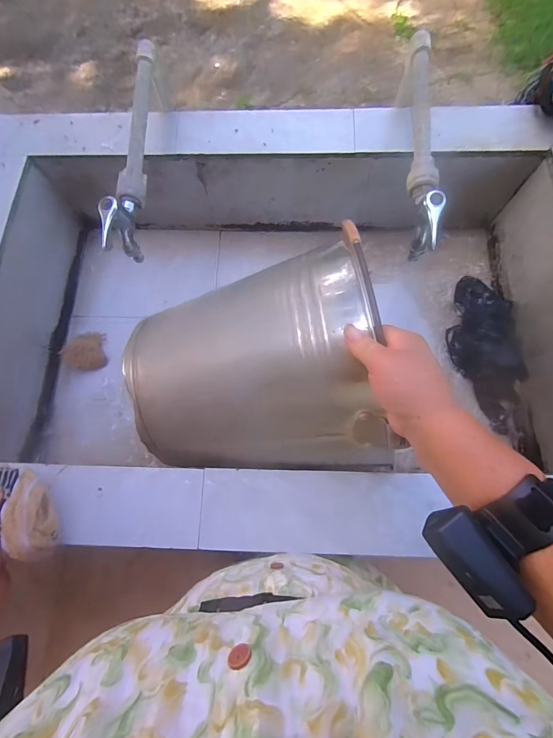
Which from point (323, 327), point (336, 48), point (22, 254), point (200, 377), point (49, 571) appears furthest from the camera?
point (336, 48)

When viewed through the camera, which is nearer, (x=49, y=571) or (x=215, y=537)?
(x=215, y=537)

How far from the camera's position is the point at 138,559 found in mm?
1069

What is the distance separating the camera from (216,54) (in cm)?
189.4

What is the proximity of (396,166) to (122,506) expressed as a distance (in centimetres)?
67.3

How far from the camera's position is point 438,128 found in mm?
543

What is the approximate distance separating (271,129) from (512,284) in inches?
20.26

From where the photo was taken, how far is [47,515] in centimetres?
36.8

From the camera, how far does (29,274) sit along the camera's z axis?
1.968 ft

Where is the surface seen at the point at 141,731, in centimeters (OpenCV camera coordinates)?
(-6.1, 16.3, 15.1)

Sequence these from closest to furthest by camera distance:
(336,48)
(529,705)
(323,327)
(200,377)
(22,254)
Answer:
(529,705)
(323,327)
(200,377)
(22,254)
(336,48)

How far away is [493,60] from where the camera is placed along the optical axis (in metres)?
1.79

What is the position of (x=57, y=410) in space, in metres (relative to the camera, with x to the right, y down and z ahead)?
(-0.422, 0.081, 0.648)

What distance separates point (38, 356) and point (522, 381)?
873mm

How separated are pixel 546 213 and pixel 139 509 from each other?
74.1cm

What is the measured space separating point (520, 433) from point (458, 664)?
1.767 ft

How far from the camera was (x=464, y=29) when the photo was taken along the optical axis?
5.974 ft

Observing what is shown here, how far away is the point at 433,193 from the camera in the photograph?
1.272 ft

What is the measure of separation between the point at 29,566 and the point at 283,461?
1.15 meters

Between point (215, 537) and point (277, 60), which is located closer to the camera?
point (215, 537)

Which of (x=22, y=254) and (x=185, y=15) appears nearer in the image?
(x=22, y=254)

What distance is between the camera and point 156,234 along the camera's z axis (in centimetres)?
74.1

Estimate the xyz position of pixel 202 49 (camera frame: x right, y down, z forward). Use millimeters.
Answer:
(-419, -1814, 1912)
